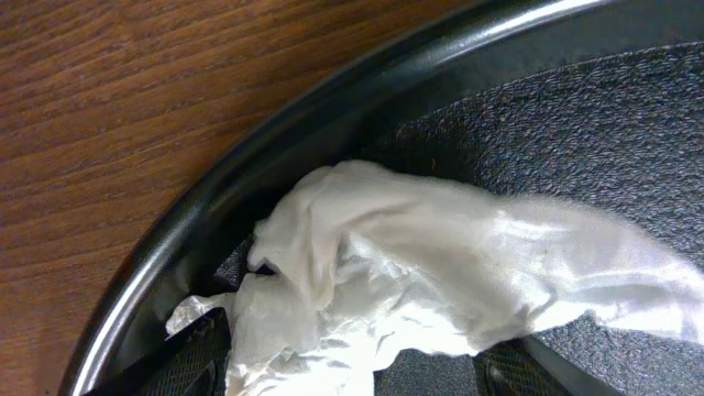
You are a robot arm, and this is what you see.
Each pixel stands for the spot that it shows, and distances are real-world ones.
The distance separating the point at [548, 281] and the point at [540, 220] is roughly 13 mm.
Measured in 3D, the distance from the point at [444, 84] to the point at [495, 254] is 38 mm.
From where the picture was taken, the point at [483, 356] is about 82 mm away.
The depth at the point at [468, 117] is 85 mm.
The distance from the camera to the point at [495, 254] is 76 mm.
